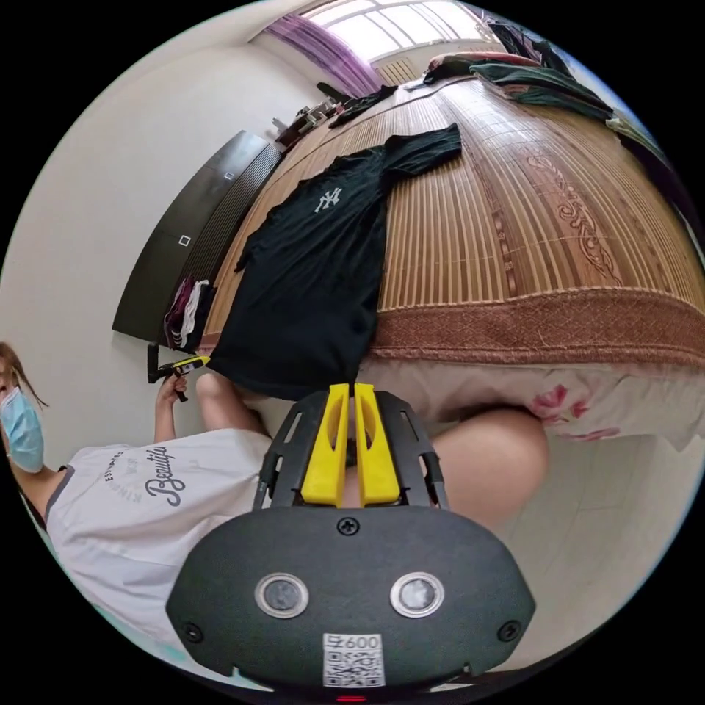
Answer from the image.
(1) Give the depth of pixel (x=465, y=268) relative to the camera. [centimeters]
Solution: 23.5 cm.
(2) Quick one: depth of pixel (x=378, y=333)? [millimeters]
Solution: 302 mm.
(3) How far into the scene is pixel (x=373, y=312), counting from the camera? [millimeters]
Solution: 318 mm.
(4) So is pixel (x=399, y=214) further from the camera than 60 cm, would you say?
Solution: No.
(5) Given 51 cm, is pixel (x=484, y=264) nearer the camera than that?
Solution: Yes.
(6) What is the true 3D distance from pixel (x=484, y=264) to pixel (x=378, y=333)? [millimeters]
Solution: 177 mm.
